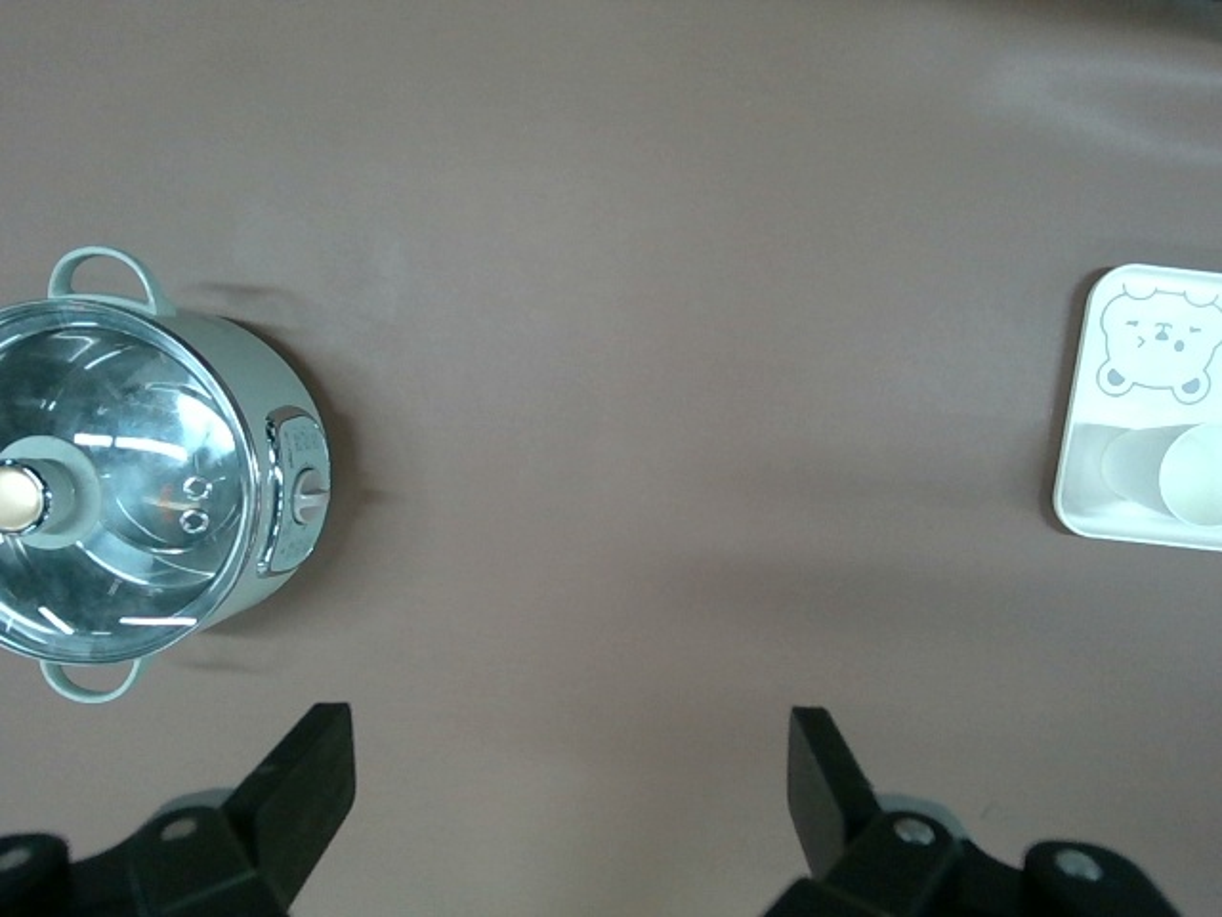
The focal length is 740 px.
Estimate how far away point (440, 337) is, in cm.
60.3
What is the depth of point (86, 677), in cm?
63.0
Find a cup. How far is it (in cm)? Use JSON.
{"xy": [1194, 476], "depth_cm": 53.4}
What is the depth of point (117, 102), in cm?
58.5
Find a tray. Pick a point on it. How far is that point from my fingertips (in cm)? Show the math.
Where the fingertips would meet: at (570, 746), depth ≈ 16.4 cm
Tray: at (1146, 409), depth ≈ 60.4 cm
Ahead = object depth − fingertip depth = 60.4 − 16.4 = 44.0 cm
Right of the fingertips ≈ 44.6 cm
Down from the fingertips ≈ -10.9 cm
Total distance = √(ahead² + right² + down²) = √(44.0² + 44.6² + (-10.9)²) = 63.6 cm
